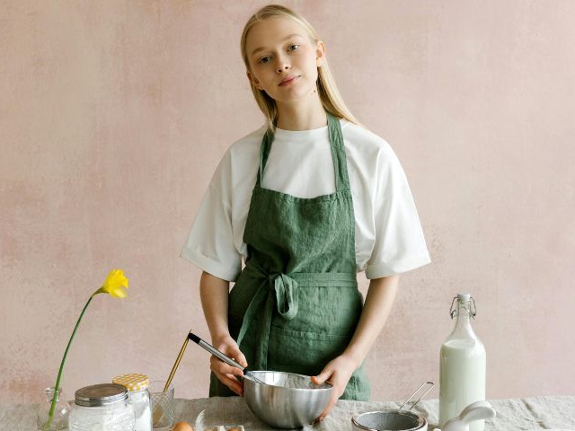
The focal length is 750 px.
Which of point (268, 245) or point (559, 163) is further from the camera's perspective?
point (559, 163)

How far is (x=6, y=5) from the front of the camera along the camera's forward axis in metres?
2.44

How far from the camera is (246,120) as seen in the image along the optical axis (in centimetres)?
245

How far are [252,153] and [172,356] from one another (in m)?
1.05

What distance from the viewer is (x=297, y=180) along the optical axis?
164cm

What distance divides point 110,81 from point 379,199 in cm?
119

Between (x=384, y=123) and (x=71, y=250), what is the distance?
3.63 feet

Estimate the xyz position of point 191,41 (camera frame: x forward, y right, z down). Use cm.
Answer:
(243, -31, -56)

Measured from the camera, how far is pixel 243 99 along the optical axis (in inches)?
96.3

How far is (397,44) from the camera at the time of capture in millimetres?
2412

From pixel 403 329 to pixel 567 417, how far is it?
118 cm

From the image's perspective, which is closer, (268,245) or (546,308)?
(268,245)

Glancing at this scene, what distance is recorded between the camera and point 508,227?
96.4 inches

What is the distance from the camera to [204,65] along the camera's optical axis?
244cm

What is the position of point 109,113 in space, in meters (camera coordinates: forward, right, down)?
(2.45, -0.58, -0.33)

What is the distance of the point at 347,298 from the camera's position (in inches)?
63.7

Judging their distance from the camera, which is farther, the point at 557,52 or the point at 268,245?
the point at 557,52

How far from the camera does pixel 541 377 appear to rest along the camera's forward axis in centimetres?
250

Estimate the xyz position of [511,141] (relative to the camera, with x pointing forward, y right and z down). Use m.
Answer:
(2.42, 0.72, -0.24)

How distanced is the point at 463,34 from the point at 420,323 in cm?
94

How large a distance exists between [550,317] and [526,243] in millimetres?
258
